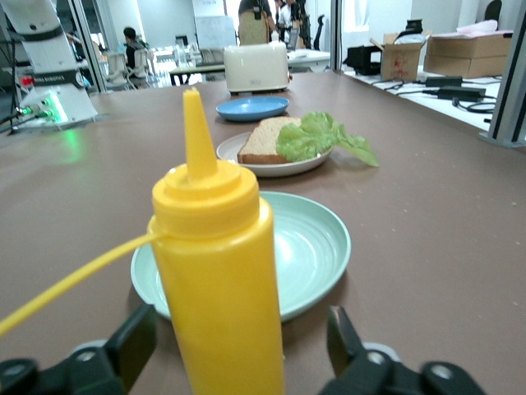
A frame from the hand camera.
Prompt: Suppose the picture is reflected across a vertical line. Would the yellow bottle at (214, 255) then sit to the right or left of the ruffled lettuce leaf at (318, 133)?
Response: Right

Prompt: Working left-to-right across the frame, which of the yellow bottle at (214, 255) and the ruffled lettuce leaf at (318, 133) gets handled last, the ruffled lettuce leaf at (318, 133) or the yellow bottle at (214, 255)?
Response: The ruffled lettuce leaf

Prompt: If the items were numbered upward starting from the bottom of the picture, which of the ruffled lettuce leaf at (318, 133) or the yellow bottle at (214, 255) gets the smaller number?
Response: The yellow bottle

